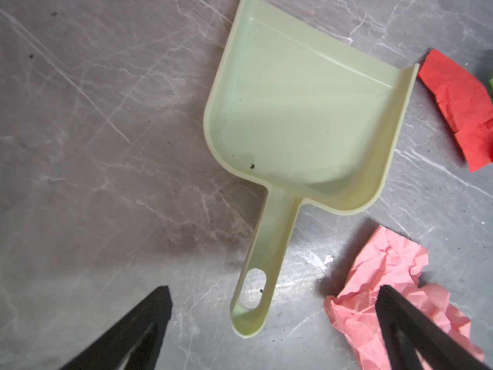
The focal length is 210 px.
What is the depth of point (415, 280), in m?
0.165
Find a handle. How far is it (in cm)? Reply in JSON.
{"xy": [282, 204], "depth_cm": 12.5}
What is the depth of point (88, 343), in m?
0.138
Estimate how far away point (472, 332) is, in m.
0.177
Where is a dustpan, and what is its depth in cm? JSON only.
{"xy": [308, 103], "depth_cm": 15.3}
